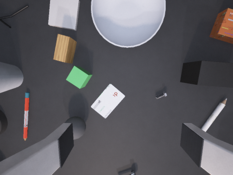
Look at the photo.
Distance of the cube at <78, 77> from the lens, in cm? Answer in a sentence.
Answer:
Measured from the camera, the cube at <78, 77> is 25.4 cm away.
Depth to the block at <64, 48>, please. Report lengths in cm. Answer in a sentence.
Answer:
Relative to the camera, the block at <64, 48> sits at a depth of 24.2 cm.
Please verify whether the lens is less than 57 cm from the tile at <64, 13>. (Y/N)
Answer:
Y
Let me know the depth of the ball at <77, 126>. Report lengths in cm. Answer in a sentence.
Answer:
The ball at <77, 126> lies at roughly 26.2 cm from the camera.
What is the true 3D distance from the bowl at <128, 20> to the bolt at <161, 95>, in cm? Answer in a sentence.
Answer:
From the bowl at <128, 20> to the bolt at <161, 95> it is 20.8 cm.
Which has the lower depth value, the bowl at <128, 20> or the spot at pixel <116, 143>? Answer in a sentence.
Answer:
Of the bowl at <128, 20> and the spot at pixel <116, 143>, the one in front from the camera's view is the bowl at <128, 20>.
